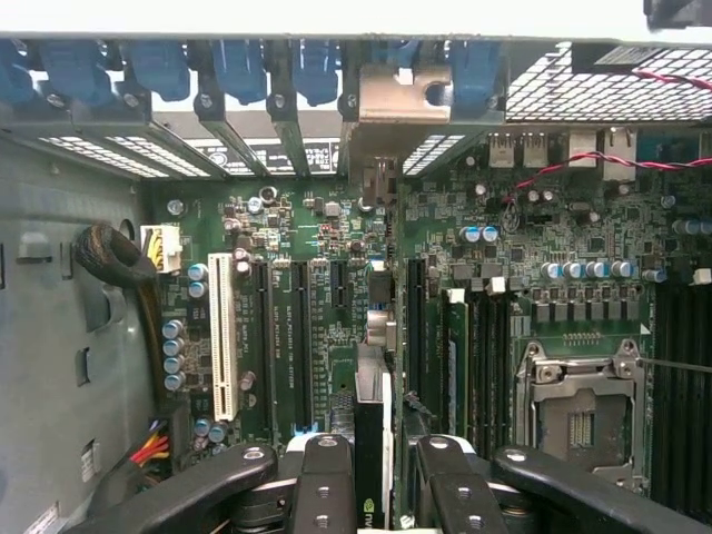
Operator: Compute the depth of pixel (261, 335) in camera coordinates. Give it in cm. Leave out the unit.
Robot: 23.2
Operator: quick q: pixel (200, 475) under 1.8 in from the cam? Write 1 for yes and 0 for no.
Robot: 0
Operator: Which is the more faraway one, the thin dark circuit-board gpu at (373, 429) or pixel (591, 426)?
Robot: pixel (591, 426)
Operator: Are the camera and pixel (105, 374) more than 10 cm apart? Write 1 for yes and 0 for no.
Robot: 1
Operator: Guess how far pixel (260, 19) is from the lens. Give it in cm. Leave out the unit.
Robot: 8.2
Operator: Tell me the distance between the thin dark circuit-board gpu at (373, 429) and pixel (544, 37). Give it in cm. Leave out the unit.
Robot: 10.4
